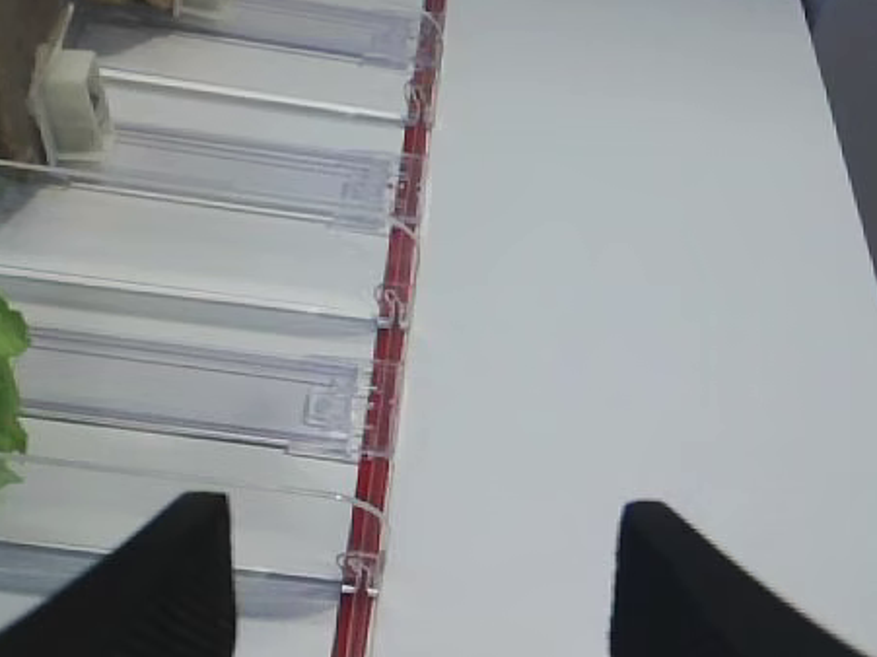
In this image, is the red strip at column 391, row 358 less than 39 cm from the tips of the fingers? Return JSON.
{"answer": true}
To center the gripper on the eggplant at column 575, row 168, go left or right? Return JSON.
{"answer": null}
